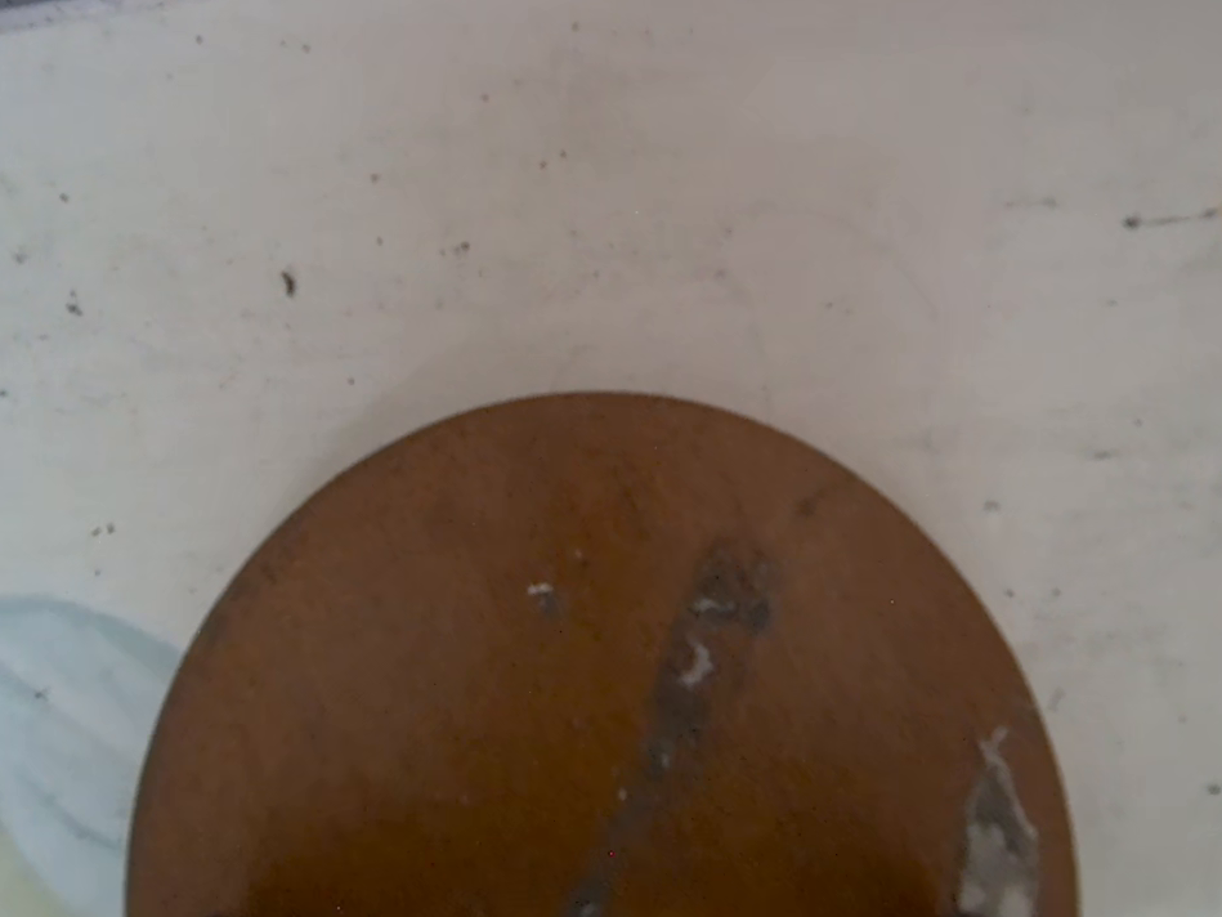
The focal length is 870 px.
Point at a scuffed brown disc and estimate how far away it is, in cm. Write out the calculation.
Location: (589, 701)
Endpoints: (139, 796), (1061, 796)
Apparent span = 1061 - 139 = 922 px
Real span ≈ 10.6 cm
Depth = focal length · real span / apparent span = 870 · 10.6 / 922 = 10.0 cm
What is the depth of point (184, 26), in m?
0.120
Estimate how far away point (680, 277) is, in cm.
11.7
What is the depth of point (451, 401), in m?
0.116
